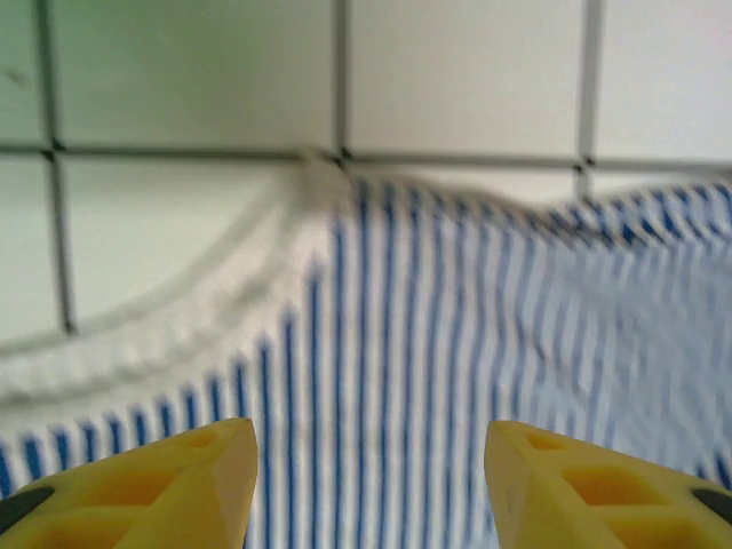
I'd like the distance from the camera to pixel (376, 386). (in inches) 7.2 inches
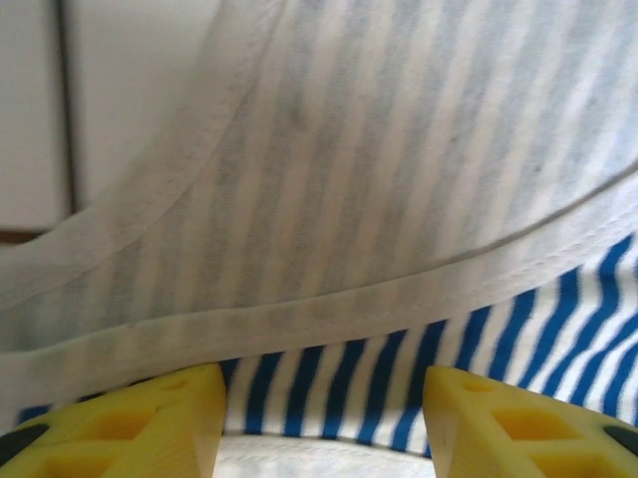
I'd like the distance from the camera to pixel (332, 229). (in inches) 3.5 inches
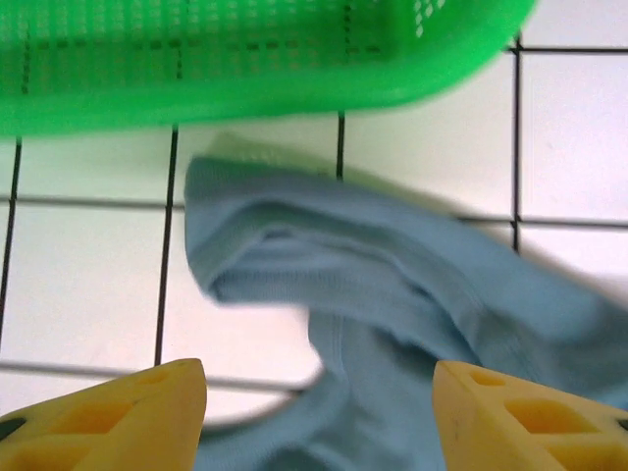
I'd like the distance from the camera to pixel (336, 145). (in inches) 8.8 inches
